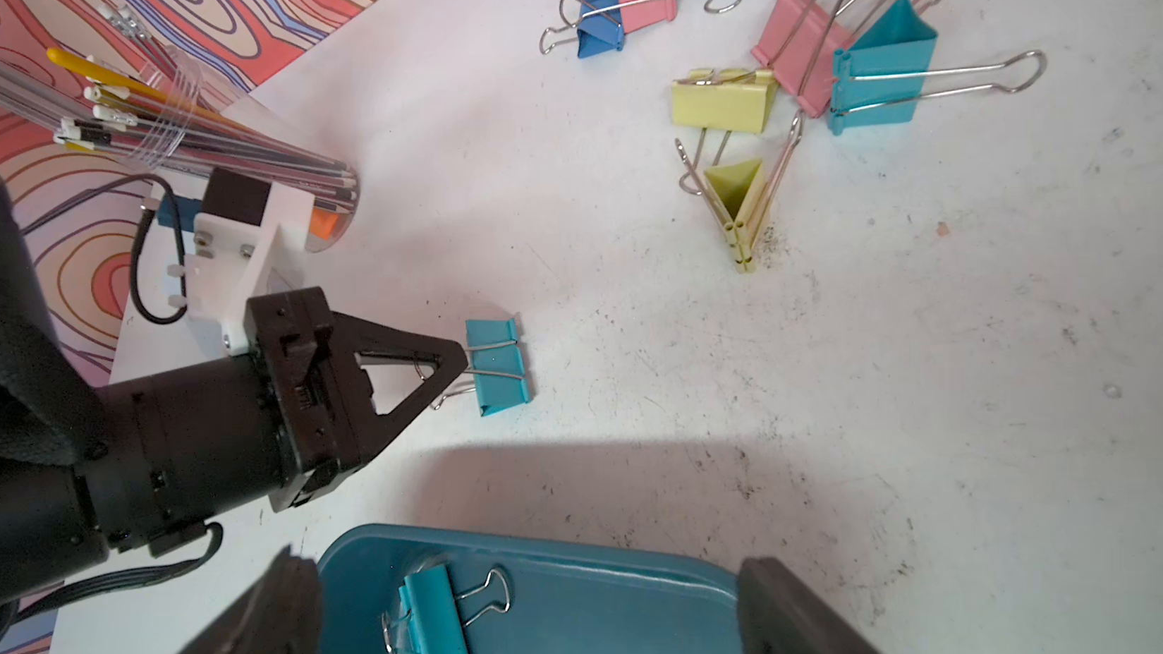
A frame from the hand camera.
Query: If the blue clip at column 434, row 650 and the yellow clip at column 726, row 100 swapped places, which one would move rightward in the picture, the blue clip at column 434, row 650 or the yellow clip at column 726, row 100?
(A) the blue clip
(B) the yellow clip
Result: A
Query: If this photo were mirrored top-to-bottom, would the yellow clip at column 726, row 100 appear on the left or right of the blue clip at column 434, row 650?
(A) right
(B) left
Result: A
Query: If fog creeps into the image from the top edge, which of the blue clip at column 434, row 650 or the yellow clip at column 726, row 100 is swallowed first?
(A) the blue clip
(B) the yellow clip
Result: B
